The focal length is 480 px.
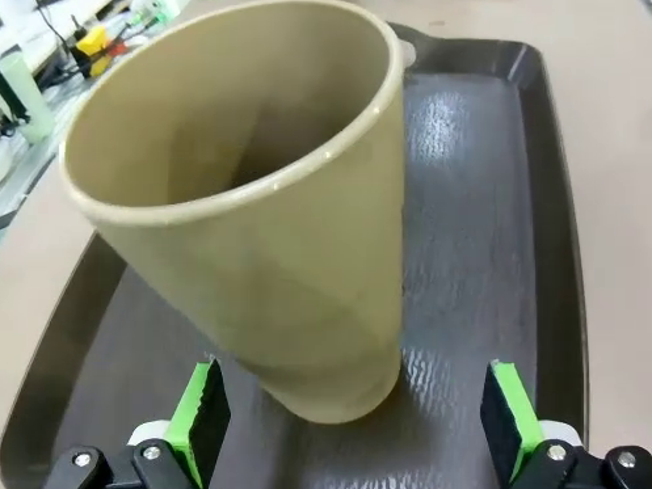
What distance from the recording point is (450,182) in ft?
0.938

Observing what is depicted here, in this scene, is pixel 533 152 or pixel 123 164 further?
pixel 533 152

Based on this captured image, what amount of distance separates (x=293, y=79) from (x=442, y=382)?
0.149 m

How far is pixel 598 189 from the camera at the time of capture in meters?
0.262

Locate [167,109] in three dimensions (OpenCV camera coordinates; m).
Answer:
(-0.050, -0.042, 0.140)

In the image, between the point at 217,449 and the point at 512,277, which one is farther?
the point at 512,277

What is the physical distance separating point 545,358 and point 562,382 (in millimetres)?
18

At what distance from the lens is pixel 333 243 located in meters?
0.100

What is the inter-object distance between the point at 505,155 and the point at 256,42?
208 mm

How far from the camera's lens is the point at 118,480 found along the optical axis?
3.48 inches

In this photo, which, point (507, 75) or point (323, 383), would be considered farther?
point (507, 75)

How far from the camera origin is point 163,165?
145 millimetres

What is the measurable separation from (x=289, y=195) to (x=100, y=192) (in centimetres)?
6.0

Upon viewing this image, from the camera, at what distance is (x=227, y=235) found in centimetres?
8.5

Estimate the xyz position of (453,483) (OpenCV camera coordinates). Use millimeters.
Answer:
(53, 103, 182)

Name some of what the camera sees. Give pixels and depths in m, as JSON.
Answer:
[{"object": "brown-tan cup", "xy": [251, 198], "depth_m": 0.080}]

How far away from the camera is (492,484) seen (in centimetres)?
17.7

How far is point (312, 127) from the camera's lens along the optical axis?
15.9cm
